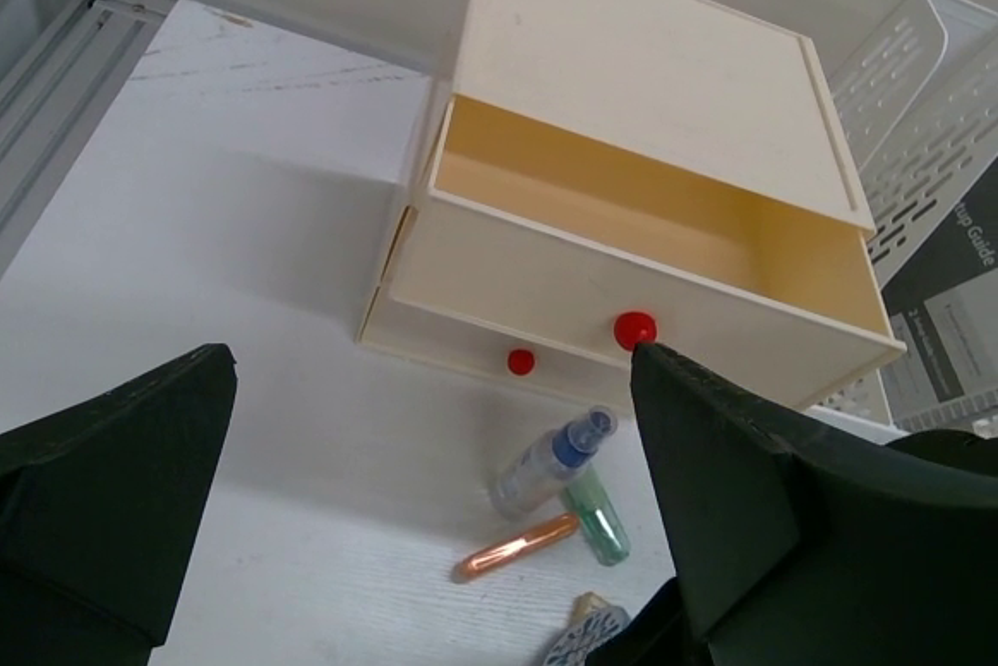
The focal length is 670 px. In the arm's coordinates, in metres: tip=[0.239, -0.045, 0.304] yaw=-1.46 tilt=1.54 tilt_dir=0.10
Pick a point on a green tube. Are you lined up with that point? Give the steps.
Green tube: at (583, 496)
Where the gripper would land, going straight down: (292, 617)
Offset right in the image ≈ 0.187 m
Offset up in the image ≈ 0.083 m
Image right, in the arm's axes = (cos(yaw), sin(yaw)) = (cos(-1.46), sin(-1.46)) = (0.111, -0.994)
Image up, in the arm's axes = (-sin(yaw), cos(yaw)) = (0.994, 0.111)
Move = offset right · image right + offset up · image up = 0.187 · (0.111, -0.994) + 0.083 · (0.994, 0.111) = (0.103, -0.177) m
Goal = tip + move = (0.239, -0.045) + (0.103, -0.177) = (0.342, -0.222) m
Length of the move = √(0.103² + (-0.177)²) = 0.205 m
Lined up (within 0.02 m)? 0.205 ≥ 0.02, so no
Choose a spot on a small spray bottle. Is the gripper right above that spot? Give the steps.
Small spray bottle: at (558, 455)
Where the gripper would land, going straight down: (292, 617)
Offset right in the image ≈ 0.130 m
Offset up in the image ≈ 0.073 m
Image right, in the arm's axes = (cos(yaw), sin(yaw)) = (cos(-1.46), sin(-1.46)) = (0.111, -0.994)
Image up, in the arm's axes = (-sin(yaw), cos(yaw)) = (0.994, 0.111)
Move = offset right · image right + offset up · image up = 0.130 · (0.111, -0.994) + 0.073 · (0.994, 0.111) = (0.087, -0.121) m
Goal = tip + move = (0.239, -0.045) + (0.087, -0.121) = (0.326, -0.166) m
Length of the move = √(0.087² + (-0.121)²) = 0.149 m
Lined up (within 0.02 m)? 0.149 ≥ 0.02, so no
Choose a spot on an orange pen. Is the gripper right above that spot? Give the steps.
Orange pen: at (561, 527)
Where the gripper would land, going straight down: (292, 617)
Offset right in the image ≈ 0.161 m
Offset up in the image ≈ 0.057 m
Image right, in the arm's axes = (cos(yaw), sin(yaw)) = (cos(-1.46), sin(-1.46)) = (0.111, -0.994)
Image up, in the arm's axes = (-sin(yaw), cos(yaw)) = (0.994, 0.111)
Move = offset right · image right + offset up · image up = 0.161 · (0.111, -0.994) + 0.057 · (0.994, 0.111) = (0.075, -0.154) m
Goal = tip + move = (0.239, -0.045) + (0.075, -0.154) = (0.314, -0.199) m
Length of the move = √(0.075² + (-0.154)²) = 0.171 m
Lined up (within 0.02 m)? 0.171 ≥ 0.02, so no
